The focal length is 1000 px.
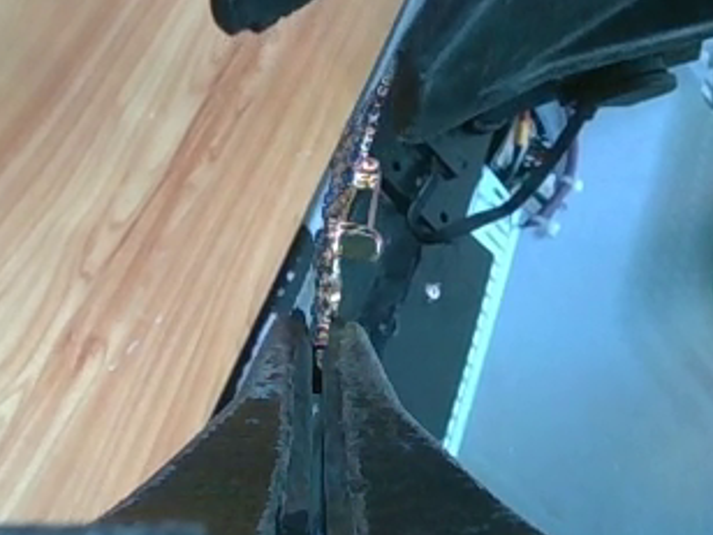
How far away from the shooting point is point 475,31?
118 mm

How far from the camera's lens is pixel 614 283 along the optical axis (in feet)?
2.119

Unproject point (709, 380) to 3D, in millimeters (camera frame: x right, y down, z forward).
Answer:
(247, 79, 714)

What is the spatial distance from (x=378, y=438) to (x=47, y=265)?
0.282m

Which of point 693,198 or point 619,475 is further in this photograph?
point 693,198

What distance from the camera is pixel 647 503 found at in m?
0.618

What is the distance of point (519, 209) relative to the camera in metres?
0.579

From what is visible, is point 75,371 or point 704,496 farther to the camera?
point 704,496

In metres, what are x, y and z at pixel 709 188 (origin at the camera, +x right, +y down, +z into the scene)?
(0.275, -0.062, 0.786)

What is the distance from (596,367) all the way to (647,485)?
0.082 metres

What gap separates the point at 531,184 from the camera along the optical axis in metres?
0.525

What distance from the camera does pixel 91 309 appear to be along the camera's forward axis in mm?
365

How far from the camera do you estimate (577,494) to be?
567mm

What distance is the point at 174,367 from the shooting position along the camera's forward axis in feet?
1.268

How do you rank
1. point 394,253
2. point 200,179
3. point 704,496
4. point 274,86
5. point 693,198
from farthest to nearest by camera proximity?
point 693,198 > point 704,496 > point 394,253 > point 274,86 > point 200,179

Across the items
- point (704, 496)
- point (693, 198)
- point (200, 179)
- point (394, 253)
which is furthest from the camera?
point (693, 198)

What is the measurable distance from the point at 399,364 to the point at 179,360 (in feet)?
0.409

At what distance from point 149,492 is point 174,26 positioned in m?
0.363

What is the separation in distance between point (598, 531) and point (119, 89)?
364 millimetres

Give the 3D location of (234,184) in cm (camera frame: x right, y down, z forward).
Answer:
(-5.3, -3.6, 42.9)

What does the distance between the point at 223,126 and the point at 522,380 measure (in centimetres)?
22.5

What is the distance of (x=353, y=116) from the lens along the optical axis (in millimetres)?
494

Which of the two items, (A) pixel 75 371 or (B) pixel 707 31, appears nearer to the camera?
(B) pixel 707 31
